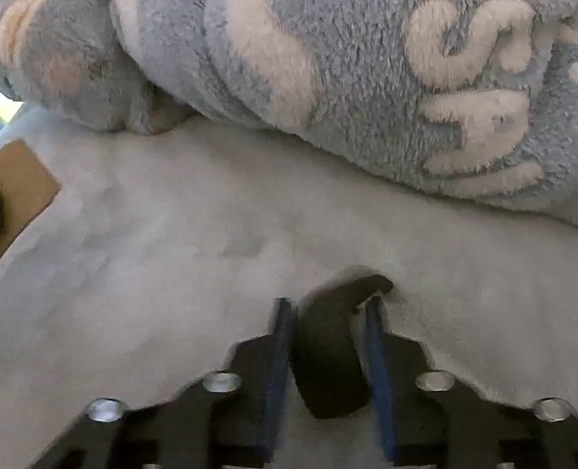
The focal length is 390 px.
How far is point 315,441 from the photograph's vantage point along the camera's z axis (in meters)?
0.111

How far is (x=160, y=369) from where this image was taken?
0.429 ft

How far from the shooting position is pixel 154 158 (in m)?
0.202

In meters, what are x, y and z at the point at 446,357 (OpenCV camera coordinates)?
(0.053, 0.043, 0.121)

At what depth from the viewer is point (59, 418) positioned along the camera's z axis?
12.0cm

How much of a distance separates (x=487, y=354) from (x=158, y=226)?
0.479ft

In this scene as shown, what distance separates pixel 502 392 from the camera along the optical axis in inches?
4.29

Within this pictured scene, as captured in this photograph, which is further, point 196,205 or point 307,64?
point 196,205

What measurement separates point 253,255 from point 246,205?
0.088ft

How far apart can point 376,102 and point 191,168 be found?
104 millimetres

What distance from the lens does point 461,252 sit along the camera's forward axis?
143 millimetres

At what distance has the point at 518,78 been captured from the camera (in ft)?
0.370

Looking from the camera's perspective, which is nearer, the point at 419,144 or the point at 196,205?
the point at 419,144

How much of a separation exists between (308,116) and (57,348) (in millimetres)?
140

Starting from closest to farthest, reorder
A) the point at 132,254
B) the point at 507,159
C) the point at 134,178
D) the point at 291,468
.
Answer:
the point at 291,468
the point at 507,159
the point at 132,254
the point at 134,178

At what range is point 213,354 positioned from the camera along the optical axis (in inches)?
5.23

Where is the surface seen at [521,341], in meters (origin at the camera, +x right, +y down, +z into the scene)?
(0.082, 0.040, 0.118)

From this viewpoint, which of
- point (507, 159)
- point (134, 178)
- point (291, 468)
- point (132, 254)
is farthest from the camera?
point (134, 178)

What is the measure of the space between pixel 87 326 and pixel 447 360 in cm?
13.9

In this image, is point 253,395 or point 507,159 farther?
point 507,159

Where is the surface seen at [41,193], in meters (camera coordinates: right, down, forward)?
(-0.069, -0.010, 0.092)

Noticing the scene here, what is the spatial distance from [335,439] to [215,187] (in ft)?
0.399

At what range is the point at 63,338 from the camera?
0.462 feet
